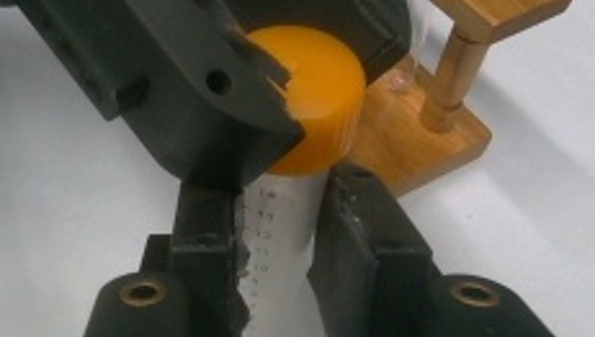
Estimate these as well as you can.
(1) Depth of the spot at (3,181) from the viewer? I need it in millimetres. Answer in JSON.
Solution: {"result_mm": 226}
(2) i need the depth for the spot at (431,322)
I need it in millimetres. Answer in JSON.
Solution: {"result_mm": 72}
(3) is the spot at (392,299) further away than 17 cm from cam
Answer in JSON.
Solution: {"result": false}
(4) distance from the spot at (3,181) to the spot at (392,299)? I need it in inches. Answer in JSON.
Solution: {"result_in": 8.0}
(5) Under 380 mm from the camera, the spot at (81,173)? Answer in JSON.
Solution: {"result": true}
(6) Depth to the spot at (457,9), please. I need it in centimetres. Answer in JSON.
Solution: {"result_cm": 18.7}
